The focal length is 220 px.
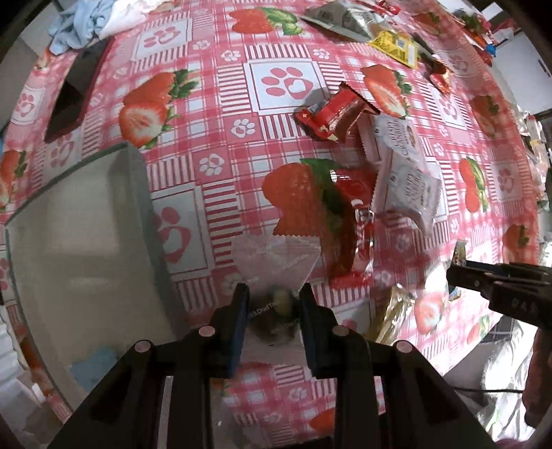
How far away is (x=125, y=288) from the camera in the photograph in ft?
0.426

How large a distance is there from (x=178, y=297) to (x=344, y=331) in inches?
4.70

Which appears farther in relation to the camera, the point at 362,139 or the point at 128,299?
the point at 362,139

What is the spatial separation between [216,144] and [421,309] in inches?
9.35

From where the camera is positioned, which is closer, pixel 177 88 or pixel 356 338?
pixel 356 338

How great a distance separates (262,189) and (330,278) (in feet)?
0.271

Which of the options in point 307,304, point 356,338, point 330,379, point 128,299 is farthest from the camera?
point 330,379

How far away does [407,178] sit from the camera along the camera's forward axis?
135 mm

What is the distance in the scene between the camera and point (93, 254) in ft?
0.416

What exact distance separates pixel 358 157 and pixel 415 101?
131mm

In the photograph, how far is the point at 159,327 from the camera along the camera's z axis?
0.131 m

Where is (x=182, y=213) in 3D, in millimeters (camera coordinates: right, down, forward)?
(-67, -9, 144)

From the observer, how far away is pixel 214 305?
0.470 feet

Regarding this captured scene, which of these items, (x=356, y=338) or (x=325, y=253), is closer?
(x=356, y=338)

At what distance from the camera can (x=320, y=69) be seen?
6.54 inches

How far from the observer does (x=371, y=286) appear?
0.160 metres

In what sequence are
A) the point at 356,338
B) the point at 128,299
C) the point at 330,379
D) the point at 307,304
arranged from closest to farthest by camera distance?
the point at 356,338 → the point at 307,304 → the point at 128,299 → the point at 330,379

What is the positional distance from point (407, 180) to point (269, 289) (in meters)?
0.123

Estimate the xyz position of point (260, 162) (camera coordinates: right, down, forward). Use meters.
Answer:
(-0.011, -0.045, 0.153)

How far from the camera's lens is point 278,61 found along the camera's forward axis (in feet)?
0.527

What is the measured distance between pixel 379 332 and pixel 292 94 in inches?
8.27

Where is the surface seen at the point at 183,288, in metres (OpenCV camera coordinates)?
(-0.067, 0.046, 0.141)

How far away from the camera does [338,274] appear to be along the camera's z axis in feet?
0.494
